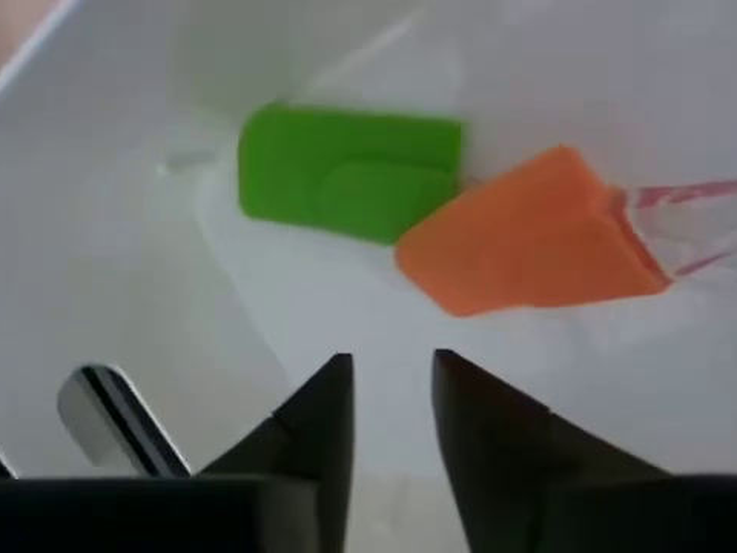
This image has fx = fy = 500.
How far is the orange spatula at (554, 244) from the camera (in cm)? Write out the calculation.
True size ≈ 5.0 cm
Edges: (438, 302), (625, 210)
Size in pixels = √((625 - 438)² + (302 - 210)²) = 208 px
Depth = focal length · true size / size in pixels = 500 · 5.0 / 208 = 12.0 cm
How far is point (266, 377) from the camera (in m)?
0.18
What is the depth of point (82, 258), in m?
0.16
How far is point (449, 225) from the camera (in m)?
0.12
